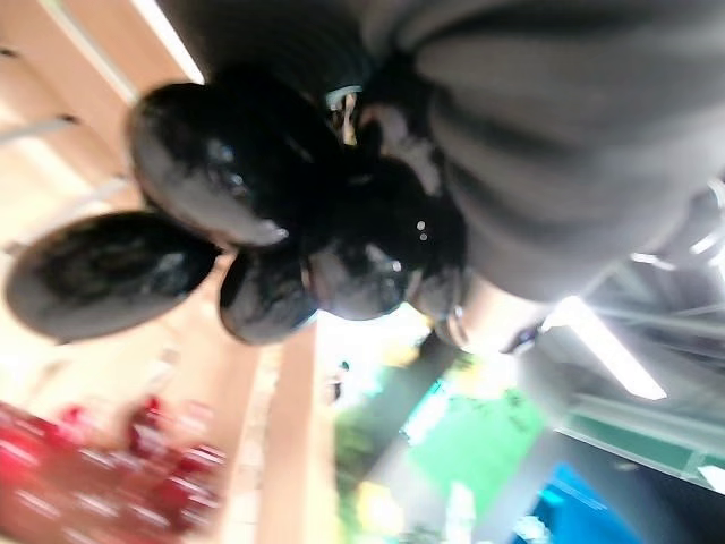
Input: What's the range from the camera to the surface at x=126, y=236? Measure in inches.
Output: 2.9 inches
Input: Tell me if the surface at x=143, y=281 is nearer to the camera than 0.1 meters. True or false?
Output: true
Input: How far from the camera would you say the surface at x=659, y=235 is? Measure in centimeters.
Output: 5.7 centimeters
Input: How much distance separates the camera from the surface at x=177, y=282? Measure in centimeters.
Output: 7.8 centimeters
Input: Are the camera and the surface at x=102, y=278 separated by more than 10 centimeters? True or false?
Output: false
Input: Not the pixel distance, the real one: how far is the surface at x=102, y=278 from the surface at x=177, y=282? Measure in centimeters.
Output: 1.3 centimeters
